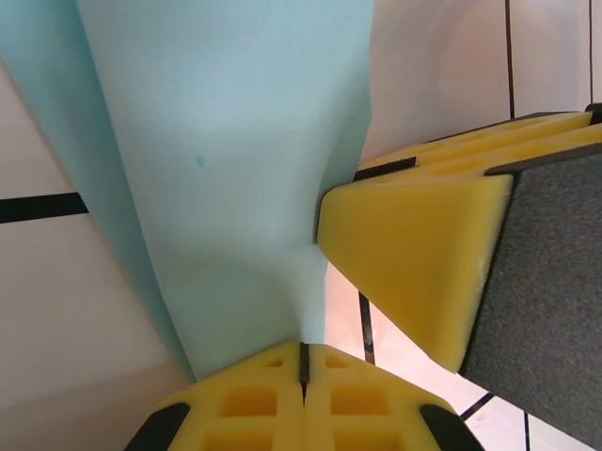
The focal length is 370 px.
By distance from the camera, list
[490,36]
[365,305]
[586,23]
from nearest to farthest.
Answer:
1. [365,305]
2. [490,36]
3. [586,23]

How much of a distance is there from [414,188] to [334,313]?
0.053m

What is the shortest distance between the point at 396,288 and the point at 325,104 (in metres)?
0.045

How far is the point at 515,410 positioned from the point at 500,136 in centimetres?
14.7

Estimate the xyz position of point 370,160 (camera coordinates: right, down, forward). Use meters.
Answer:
(0.021, -0.020, 0.111)

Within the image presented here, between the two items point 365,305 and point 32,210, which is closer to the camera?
point 32,210

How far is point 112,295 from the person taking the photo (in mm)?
71

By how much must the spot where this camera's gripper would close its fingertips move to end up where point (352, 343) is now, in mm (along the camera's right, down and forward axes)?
(14, 0, 15)

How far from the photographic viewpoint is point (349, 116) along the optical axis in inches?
3.62

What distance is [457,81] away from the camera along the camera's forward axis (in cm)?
13.6

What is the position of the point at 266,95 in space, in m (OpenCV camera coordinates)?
(-0.007, -0.027, 0.075)

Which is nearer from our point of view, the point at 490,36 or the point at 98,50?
the point at 98,50

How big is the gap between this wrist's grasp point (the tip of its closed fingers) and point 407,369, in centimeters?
4.8

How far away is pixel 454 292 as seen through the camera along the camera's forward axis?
0.058 m

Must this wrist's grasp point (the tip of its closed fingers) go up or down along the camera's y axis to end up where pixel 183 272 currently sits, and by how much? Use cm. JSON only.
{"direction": "up", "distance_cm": 2.5}

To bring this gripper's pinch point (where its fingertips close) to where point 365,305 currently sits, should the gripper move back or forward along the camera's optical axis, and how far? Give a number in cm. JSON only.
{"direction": "forward", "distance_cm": 1.8}

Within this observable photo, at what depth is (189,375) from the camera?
80 mm

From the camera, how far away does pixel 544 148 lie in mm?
65

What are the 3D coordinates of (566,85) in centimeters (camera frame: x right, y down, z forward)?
(14.2, -7.5, 19.5)

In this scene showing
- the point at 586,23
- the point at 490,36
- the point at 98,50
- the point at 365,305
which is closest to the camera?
the point at 98,50

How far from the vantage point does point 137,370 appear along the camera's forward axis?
2.93 inches

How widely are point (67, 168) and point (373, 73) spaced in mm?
86

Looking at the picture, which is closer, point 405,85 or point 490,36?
point 405,85

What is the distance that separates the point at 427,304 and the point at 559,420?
0.024 m

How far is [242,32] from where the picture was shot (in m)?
0.069

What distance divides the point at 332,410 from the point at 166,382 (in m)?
0.036

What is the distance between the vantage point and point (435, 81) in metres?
0.129
